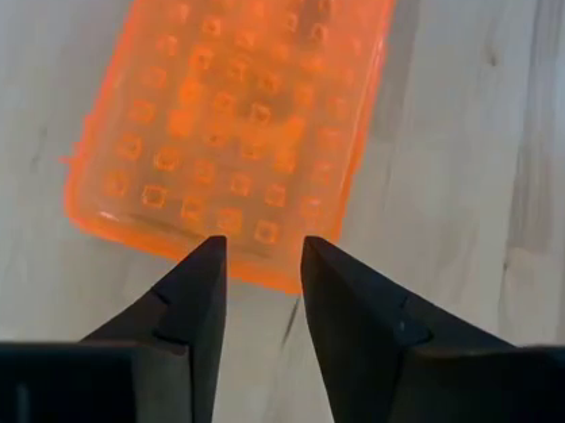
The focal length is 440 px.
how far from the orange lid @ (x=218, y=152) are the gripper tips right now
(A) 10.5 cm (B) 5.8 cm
A
